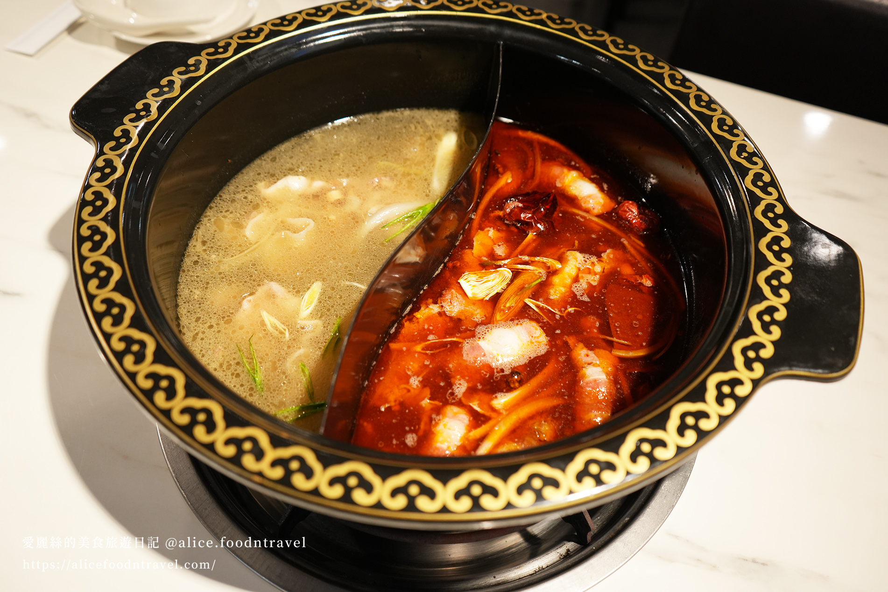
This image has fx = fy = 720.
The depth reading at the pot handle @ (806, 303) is 0.311 m.
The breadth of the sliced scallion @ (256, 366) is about 0.007 m.
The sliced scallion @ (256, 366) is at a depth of 0.367 m.
